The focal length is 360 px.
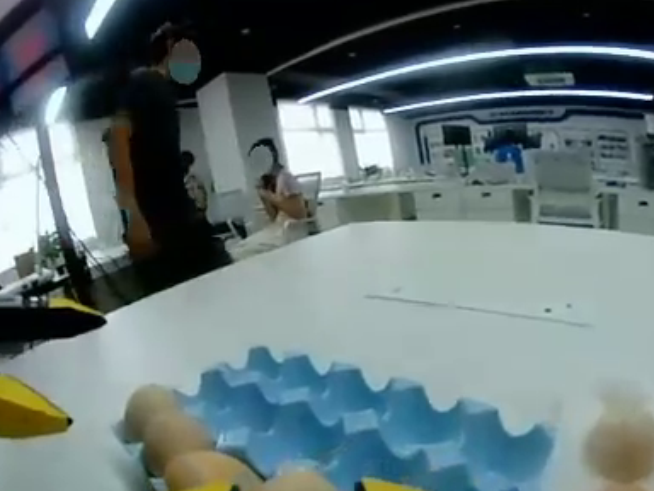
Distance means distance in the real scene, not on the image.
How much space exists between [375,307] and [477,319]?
0.13 meters

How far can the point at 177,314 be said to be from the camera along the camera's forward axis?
1.700 ft

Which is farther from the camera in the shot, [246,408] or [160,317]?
[160,317]

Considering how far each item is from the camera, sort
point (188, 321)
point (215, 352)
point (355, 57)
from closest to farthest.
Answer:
point (215, 352)
point (188, 321)
point (355, 57)

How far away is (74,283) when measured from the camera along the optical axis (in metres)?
0.70

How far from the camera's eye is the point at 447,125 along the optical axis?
5.15 meters

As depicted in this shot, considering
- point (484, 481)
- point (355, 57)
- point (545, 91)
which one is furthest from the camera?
point (545, 91)

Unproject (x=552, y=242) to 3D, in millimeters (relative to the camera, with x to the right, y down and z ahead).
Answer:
(460, -28, 628)

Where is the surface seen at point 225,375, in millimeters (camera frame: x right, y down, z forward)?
(-76, 97, 248)

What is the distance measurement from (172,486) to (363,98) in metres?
6.83

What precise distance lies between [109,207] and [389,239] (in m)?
4.33

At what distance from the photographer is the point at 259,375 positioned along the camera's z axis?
0.23 metres

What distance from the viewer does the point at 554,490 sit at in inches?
3.87

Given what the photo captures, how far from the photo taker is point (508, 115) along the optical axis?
6.00 m

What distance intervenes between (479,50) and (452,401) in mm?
5000

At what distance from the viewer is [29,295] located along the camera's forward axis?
504 mm

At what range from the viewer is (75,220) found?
11.840 ft

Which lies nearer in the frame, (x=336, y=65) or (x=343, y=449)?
(x=343, y=449)

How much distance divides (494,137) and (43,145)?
17.960 ft

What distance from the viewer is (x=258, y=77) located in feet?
14.08

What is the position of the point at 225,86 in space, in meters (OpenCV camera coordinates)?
(-1.161, -1.992, 3.936)

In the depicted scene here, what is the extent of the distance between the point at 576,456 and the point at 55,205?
96.6 centimetres
